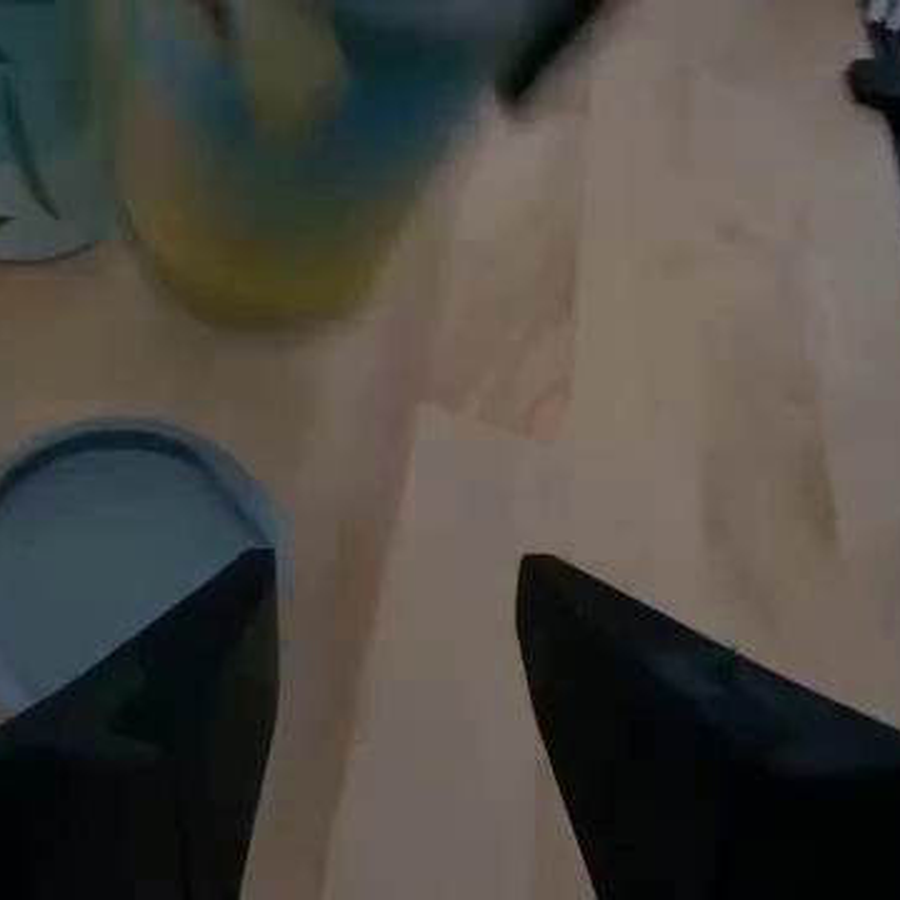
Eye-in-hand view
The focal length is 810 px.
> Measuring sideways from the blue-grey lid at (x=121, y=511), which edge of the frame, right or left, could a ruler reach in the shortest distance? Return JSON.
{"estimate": "left"}
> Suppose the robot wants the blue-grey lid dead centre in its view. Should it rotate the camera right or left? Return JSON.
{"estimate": "left"}
